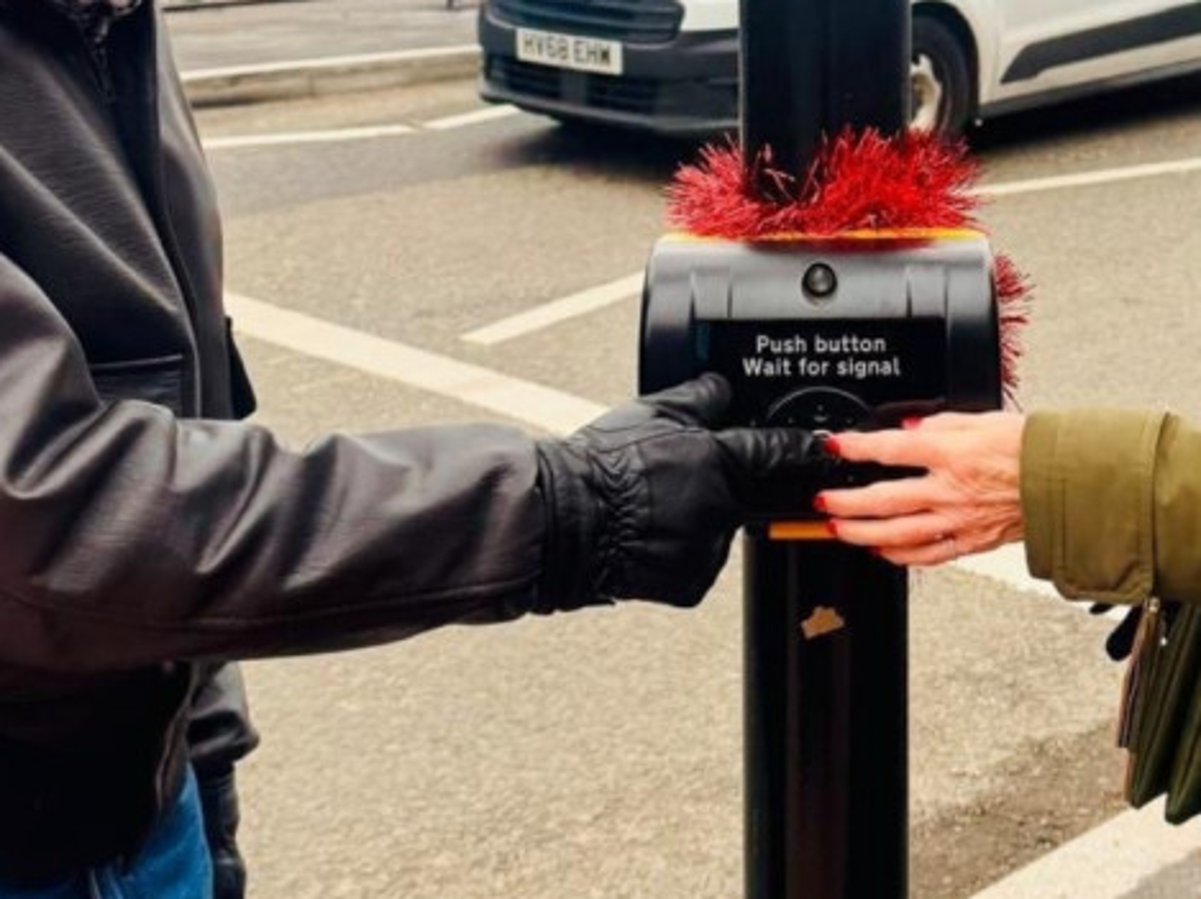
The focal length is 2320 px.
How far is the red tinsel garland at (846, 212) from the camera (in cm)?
181.7
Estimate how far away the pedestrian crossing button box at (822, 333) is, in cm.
174.8
